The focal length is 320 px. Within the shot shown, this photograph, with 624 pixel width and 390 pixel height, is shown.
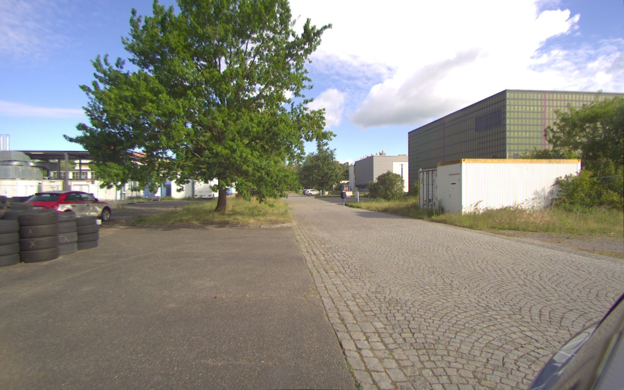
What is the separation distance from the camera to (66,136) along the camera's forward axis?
475 inches

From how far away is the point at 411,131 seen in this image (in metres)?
52.1

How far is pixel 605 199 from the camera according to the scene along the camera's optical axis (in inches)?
572

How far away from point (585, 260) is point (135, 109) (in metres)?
13.5

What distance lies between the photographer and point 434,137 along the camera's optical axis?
44.7m

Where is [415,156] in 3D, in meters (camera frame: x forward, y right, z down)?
(50.68, 16.93, -5.22)

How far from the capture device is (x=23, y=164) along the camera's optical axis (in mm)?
45404

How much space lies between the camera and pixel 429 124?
46030mm

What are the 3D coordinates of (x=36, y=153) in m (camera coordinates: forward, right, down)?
(49.19, -41.31, -5.50)

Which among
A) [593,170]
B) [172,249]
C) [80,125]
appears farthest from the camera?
[593,170]

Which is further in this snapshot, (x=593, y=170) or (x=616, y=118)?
(x=616, y=118)

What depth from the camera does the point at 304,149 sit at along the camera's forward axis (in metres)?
13.9

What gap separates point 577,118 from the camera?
66.9 feet

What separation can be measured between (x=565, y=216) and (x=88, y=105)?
2017 centimetres

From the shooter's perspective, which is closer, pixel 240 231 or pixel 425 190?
pixel 240 231

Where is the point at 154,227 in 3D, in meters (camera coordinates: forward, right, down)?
(13.12, -6.25, 1.43)

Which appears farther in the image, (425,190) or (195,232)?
(425,190)

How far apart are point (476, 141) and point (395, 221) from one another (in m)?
25.6

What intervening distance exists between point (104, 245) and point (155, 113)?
176 inches

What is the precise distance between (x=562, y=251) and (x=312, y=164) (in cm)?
6317

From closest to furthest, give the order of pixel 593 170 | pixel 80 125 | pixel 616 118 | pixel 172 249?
pixel 172 249, pixel 80 125, pixel 593 170, pixel 616 118

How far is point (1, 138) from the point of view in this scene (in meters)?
45.4

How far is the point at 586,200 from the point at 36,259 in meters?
20.3
